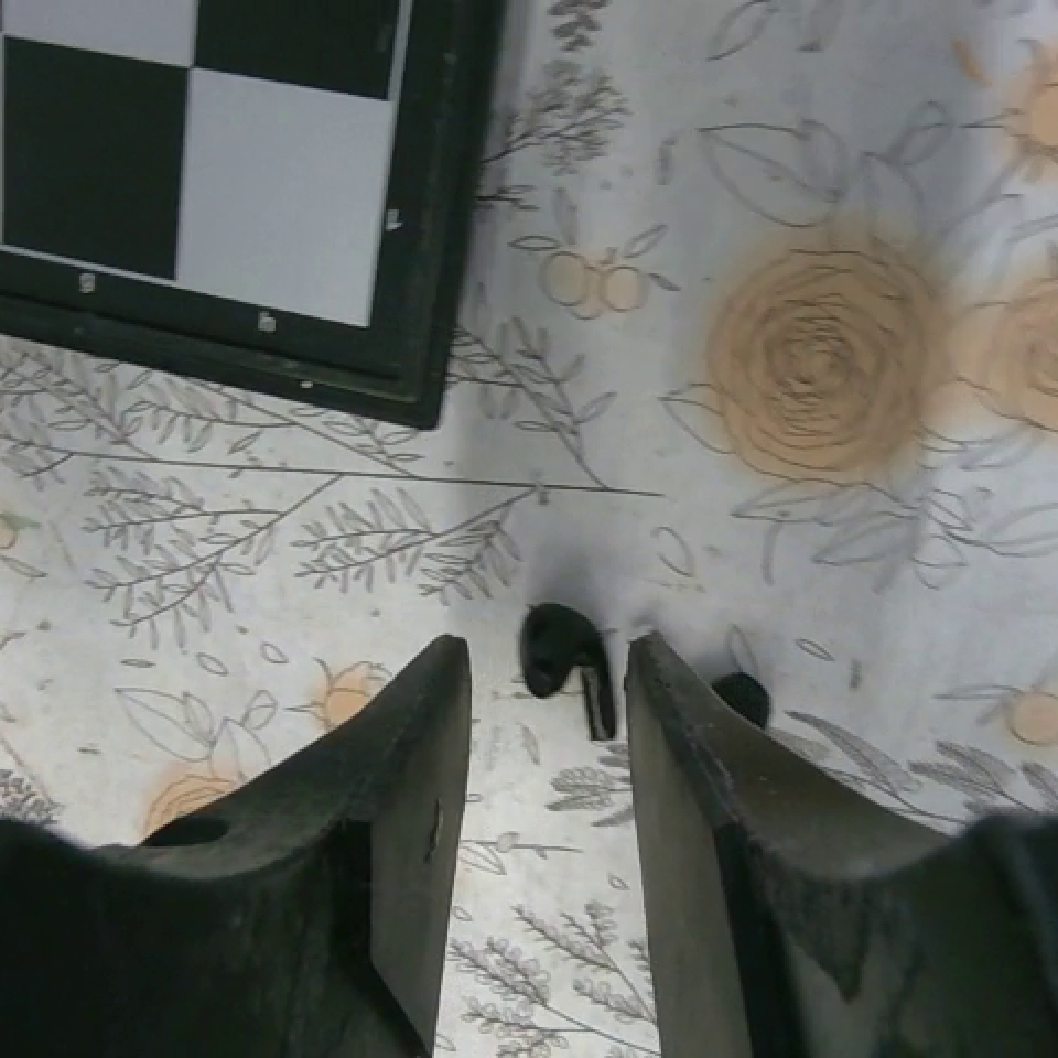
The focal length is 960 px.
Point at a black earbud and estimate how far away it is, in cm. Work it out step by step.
Pixel: (558, 649)
Edge pixels: (525, 680), (606, 667)
Apparent span = √((606 − 525)² + (680 − 667)²) = 82 px
Real span ≈ 1.6 cm
Depth = focal length × real span ÷ apparent span = 960 × 1.6 ÷ 82 = 18.7 cm
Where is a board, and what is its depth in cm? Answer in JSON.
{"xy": [148, 181], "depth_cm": 16.3}
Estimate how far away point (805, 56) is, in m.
0.156
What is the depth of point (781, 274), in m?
0.166
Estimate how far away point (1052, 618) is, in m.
0.171
